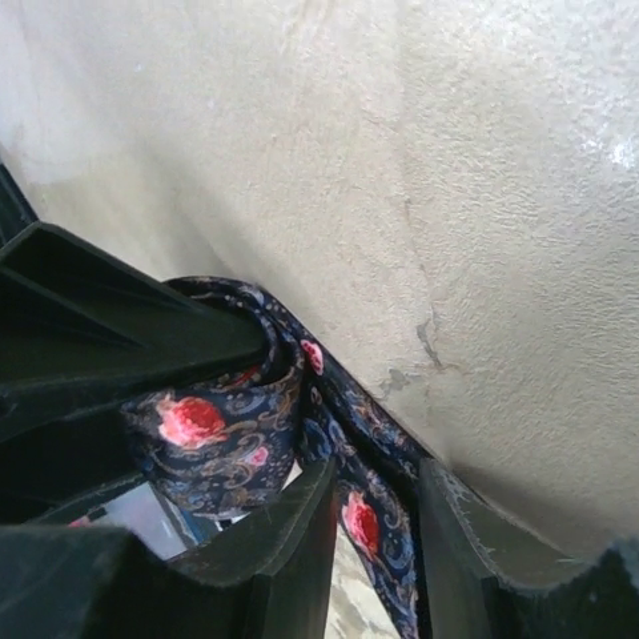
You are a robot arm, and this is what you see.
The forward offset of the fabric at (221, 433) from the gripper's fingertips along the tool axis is 2.2 cm.
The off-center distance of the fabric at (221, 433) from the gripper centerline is 4.5 cm left.
